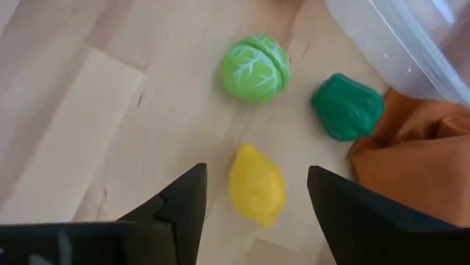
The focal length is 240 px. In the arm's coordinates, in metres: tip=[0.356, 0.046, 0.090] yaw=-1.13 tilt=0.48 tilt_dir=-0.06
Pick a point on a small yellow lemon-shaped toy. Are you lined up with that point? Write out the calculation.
Small yellow lemon-shaped toy: at (256, 185)
Going straight down, the gripper lands at: (219, 163)
Error right in the picture ≈ 0.019 m
Error up in the picture ≈ -0.013 m
Picture right, in the arm's axes = (cos(yaw), sin(yaw)) = (cos(-1.13), sin(-1.13)) = (0.427, -0.904)
Picture up, in the arm's axes = (-sin(yaw), cos(yaw)) = (0.904, 0.427)
Move = error right · picture right + error up · picture up = 0.019 · (0.427, -0.904) + (-0.013) · (0.904, 0.427) = (-0.004, -0.023) m
Target = tip + move = (0.356, 0.046) + (-0.004, -0.023) = (0.352, 0.023) m
Distance to move = √((-0.004)² + (-0.023)²) = 0.023 m
Lined up (within 0.02 m)? 0.023 ≥ 0.02, so no
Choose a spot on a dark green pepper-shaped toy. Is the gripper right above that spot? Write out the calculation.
Dark green pepper-shaped toy: at (346, 107)
Going straight down, the gripper lands at: (219, 163)
Error right in the picture ≈ 0.094 m
Error up in the picture ≈ 0.044 m
Picture right, in the arm's axes = (cos(yaw), sin(yaw)) = (cos(-1.13), sin(-1.13)) = (0.427, -0.904)
Picture up, in the arm's axes = (-sin(yaw), cos(yaw)) = (0.904, 0.427)
Move = error right · picture right + error up · picture up = 0.094 · (0.427, -0.904) + 0.044 · (0.904, 0.427) = (0.080, -0.066) m
Target = tip + move = (0.356, 0.046) + (0.080, -0.066) = (0.436, -0.020) m
Distance to move = √(0.080² + (-0.066)²) = 0.104 m
Lined up (within 0.02 m)? 0.104 ≥ 0.02, so no
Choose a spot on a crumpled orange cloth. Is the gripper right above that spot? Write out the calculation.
Crumpled orange cloth: at (411, 173)
Going straight down, the gripper lands at: (219, 163)
Error right in the picture ≈ 0.148 m
Error up in the picture ≈ -0.008 m
Picture right, in the arm's axes = (cos(yaw), sin(yaw)) = (cos(-1.13), sin(-1.13)) = (0.427, -0.904)
Picture up, in the arm's axes = (-sin(yaw), cos(yaw)) = (0.904, 0.427)
Move = error right · picture right + error up · picture up = 0.148 · (0.427, -0.904) + (-0.008) · (0.904, 0.427) = (0.056, -0.137) m
Target = tip + move = (0.356, 0.046) + (0.056, -0.137) = (0.412, -0.091) m
Distance to move = √(0.056² + (-0.137)²) = 0.148 m
Lined up (within 0.02 m)? 0.148 ≥ 0.02, so no
